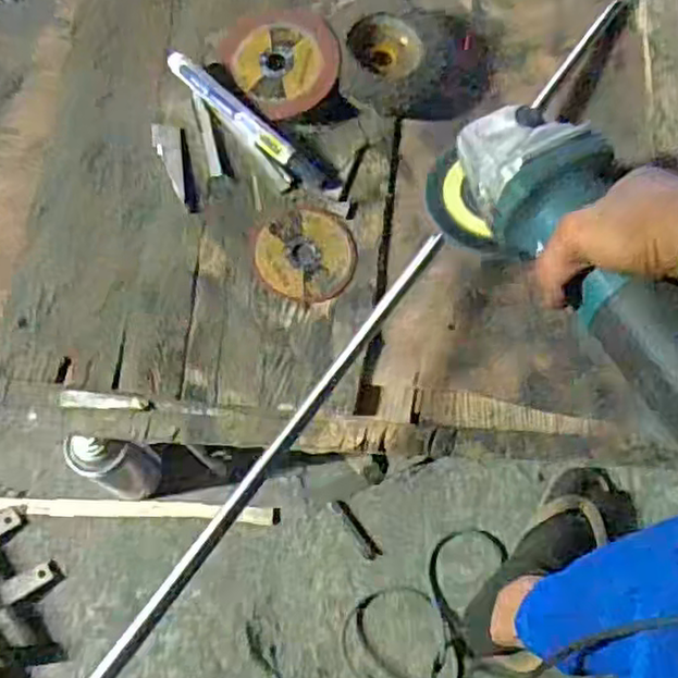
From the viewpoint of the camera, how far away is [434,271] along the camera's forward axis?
53.4cm

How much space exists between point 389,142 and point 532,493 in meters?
0.489

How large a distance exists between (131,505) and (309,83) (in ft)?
1.831

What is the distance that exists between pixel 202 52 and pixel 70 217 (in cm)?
16.2

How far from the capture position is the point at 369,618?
0.832 meters

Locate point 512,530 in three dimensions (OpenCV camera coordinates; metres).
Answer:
(0.201, 0.222, 0.857)

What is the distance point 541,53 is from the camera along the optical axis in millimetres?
607

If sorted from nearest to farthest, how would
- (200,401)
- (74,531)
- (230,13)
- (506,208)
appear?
(506,208), (200,401), (230,13), (74,531)

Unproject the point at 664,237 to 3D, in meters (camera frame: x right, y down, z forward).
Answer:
(0.156, -0.048, 0.357)

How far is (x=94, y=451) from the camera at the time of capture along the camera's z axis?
72.3 cm

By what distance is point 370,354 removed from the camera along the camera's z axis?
521 millimetres

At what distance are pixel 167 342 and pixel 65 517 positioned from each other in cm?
46.2

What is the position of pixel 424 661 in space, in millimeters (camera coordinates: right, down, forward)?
(94, 354, 810)

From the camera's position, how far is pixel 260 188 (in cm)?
53.4

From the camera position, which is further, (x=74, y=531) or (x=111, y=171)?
(x=74, y=531)

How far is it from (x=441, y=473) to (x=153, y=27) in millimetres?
566

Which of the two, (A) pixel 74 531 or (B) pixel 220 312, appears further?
(A) pixel 74 531

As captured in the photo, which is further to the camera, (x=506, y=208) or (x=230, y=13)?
(x=230, y=13)

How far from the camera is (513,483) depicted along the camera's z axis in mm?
877

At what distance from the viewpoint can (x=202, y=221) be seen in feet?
1.721

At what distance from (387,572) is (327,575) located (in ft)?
0.229

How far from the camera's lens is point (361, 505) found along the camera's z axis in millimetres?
872

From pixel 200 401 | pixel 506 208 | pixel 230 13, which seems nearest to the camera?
pixel 506 208
